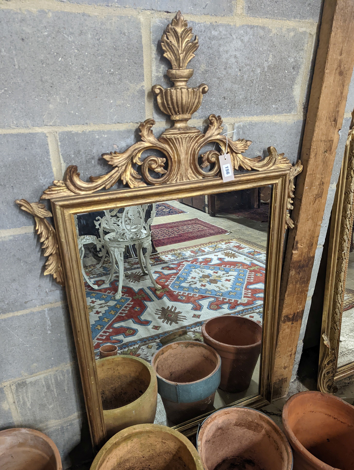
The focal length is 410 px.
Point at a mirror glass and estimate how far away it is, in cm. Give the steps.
Location: (176, 302)
Edge pixels: (157, 421), (194, 197)
Size in the image = √((194 - 157)² + (421 - 197)²) = 227 px
True size ≈ 69.0 cm
Depth = focal length · true size / size in the image = 410 · 69.0 / 227 = 124.6 cm
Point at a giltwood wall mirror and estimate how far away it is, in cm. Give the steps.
Location: (171, 262)
Edge pixels: (158, 420), (185, 22)
Size in the image = √((185 - 158)² + (420 - 22)²) = 399 px
True size ≈ 113.5 cm
Depth = focal length · true size / size in the image = 410 · 113.5 / 399 = 116.6 cm
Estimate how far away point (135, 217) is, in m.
1.08
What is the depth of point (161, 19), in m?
0.91
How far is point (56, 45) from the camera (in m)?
0.85
